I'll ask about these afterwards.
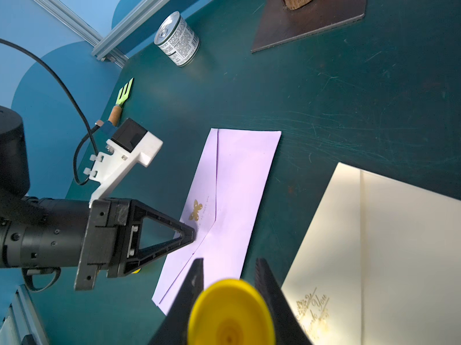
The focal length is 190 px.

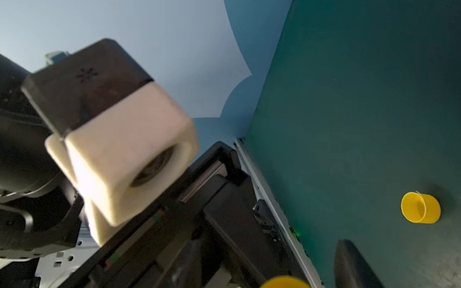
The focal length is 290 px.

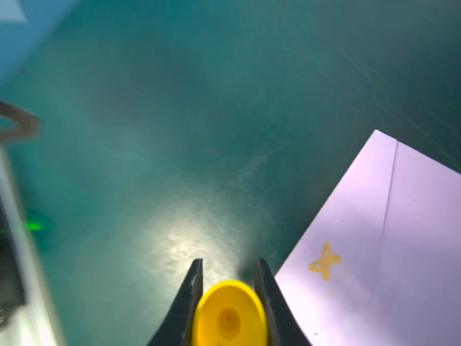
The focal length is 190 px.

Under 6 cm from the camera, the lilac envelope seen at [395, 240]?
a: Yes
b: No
b
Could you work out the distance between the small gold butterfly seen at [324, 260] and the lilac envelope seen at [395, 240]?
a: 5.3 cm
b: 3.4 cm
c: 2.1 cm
a
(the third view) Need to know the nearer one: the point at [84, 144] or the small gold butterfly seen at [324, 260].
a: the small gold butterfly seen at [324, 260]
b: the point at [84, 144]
a
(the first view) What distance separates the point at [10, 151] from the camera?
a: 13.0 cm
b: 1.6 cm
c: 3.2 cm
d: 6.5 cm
a
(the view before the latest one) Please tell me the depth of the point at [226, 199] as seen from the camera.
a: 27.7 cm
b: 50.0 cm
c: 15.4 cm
c
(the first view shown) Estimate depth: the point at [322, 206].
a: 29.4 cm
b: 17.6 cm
b
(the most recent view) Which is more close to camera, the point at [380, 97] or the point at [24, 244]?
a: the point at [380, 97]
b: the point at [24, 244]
a
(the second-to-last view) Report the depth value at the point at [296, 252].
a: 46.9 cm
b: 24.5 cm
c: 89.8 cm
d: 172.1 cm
a
